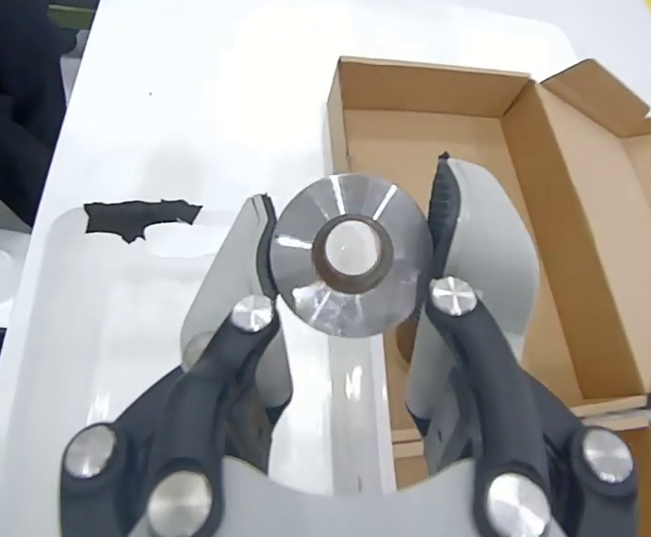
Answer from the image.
<question>Where along the depth axis is the metal disc @ <351, 268>, counting from the camera?</question>
<answer>0.114 meters.</answer>
<question>I'm wondering how far pixel <49, 237> is from the metal disc @ <351, 268>.</question>
<answer>0.233 meters.</answer>
<question>What's the 3D distance pixel <28, 70> to pixel <520, 132>?</question>
<answer>0.601 meters.</answer>
